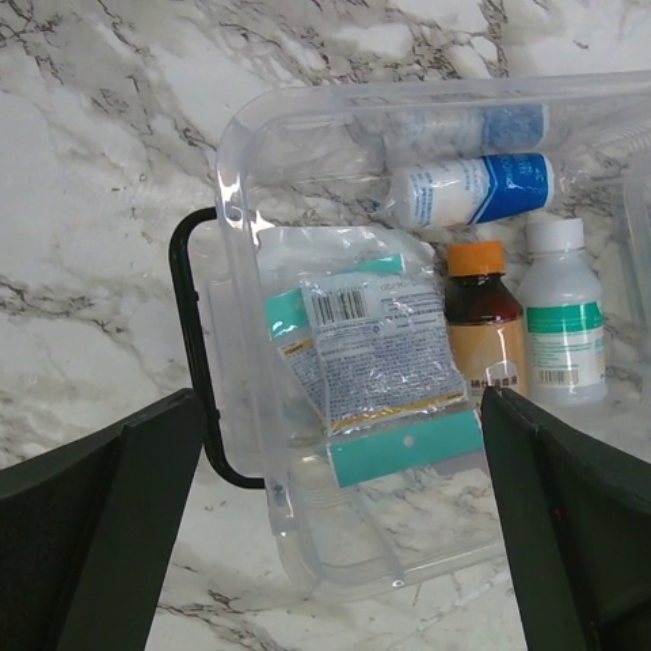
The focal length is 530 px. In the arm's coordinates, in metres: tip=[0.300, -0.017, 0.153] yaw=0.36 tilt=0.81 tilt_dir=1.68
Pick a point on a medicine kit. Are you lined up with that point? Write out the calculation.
Medicine kit: at (322, 331)
Going straight down, the gripper lands at: (291, 349)
Offset right in the picture: about 0.014 m
Offset up in the picture: about 0.010 m
Picture right, in the arm's axes = (cos(yaw), sin(yaw)) = (cos(0.36), sin(0.36)) = (0.936, 0.352)
Picture up, in the arm's axes = (-sin(yaw), cos(yaw)) = (-0.352, 0.936)
Move = offset right * picture right + offset up * picture up = 0.014 * (0.936, 0.352) + 0.010 * (-0.352, 0.936) = (0.010, 0.014) m
New position = tip + move = (0.300, -0.017) + (0.010, 0.014) = (0.310, -0.003) m
Distance to move = sqrt(0.010^2 + 0.014^2) = 0.017 m
Lined up (within 0.02 m)? 0.017 < 0.02, so yes
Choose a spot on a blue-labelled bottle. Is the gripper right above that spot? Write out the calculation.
Blue-labelled bottle: at (472, 190)
Going straight down, the gripper lands at: (291, 349)
Offset right in the picture: about 0.090 m
Offset up in the picture: about 0.078 m
Picture right, in the arm's axes = (cos(yaw), sin(yaw)) = (cos(0.36), sin(0.36)) = (0.936, 0.352)
Picture up, in the arm's axes = (-sin(yaw), cos(yaw)) = (-0.352, 0.936)
Move = offset right * picture right + offset up * picture up = 0.090 * (0.936, 0.352) + 0.078 * (-0.352, 0.936) = (0.057, 0.105) m
New position = tip + move = (0.300, -0.017) + (0.057, 0.105) = (0.357, 0.088) m
Distance to move = sqrt(0.057^2 + 0.105^2) = 0.119 m
Lined up (within 0.02 m)? 0.119 >= 0.02, so no
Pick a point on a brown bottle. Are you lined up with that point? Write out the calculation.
Brown bottle: at (484, 315)
Going straight down, the gripper lands at: (291, 349)
Offset right in the picture: about 0.096 m
Offset up in the picture: about 0.016 m
Picture right, in the arm's axes = (cos(yaw), sin(yaw)) = (cos(0.36), sin(0.36)) = (0.936, 0.352)
Picture up, in the arm's axes = (-sin(yaw), cos(yaw)) = (-0.352, 0.936)
Move = offset right * picture right + offset up * picture up = 0.096 * (0.936, 0.352) + 0.016 * (-0.352, 0.936) = (0.084, 0.049) m
New position = tip + move = (0.300, -0.017) + (0.084, 0.049) = (0.384, 0.032) m
Distance to move = sqrt(0.084^2 + 0.049^2) = 0.097 m
Lined up (within 0.02 m)? 0.097 >= 0.02, so no
